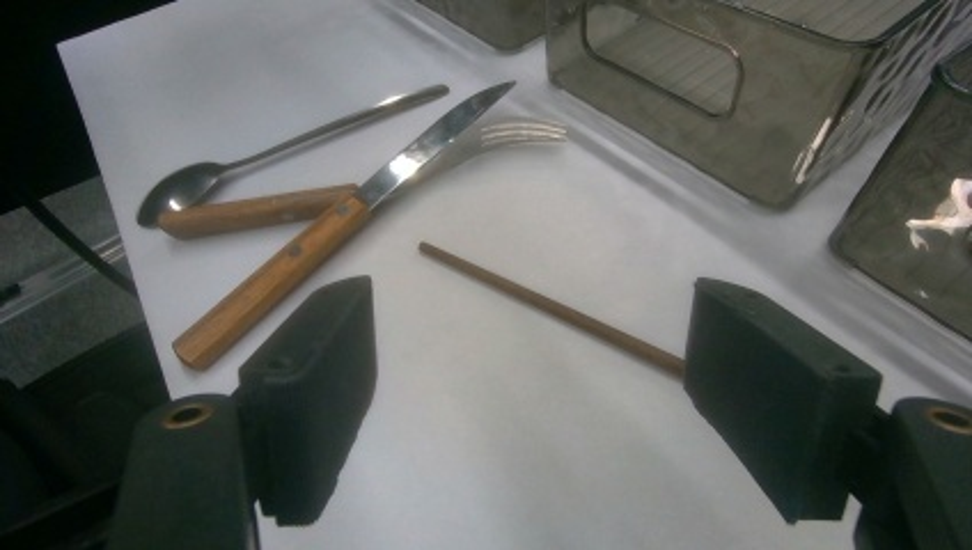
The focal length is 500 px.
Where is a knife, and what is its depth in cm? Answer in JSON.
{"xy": [228, 321], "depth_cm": 20.0}
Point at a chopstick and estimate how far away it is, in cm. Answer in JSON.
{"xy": [601, 331], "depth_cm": 18.8}
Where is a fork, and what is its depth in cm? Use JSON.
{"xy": [269, 211], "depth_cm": 23.7}
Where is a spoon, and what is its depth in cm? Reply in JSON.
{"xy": [184, 189], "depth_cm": 26.2}
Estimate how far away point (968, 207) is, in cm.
14.8
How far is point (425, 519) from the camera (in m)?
0.159
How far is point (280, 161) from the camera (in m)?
0.276
